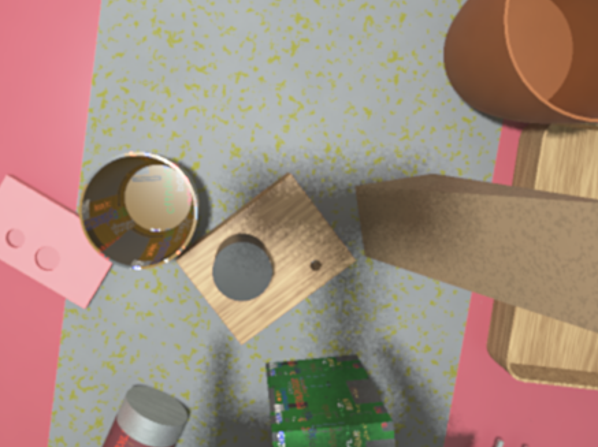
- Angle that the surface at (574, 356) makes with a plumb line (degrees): 90
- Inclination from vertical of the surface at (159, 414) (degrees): 0
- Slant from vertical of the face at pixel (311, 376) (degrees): 0
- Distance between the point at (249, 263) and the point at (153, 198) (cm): 8.9
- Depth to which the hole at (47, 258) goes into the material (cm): 0.4
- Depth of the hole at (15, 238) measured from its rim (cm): 0.6
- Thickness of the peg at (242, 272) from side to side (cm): 3.4
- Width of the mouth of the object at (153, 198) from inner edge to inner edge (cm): 6.0
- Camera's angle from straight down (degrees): 10
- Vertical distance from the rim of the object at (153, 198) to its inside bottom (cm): 7.1
